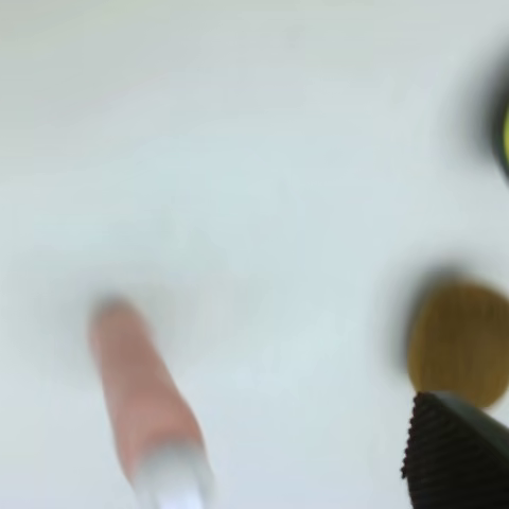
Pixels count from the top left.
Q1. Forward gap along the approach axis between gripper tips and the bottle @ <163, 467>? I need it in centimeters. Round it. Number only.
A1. 6

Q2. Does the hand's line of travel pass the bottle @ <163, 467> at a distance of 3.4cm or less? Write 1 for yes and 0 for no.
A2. 0

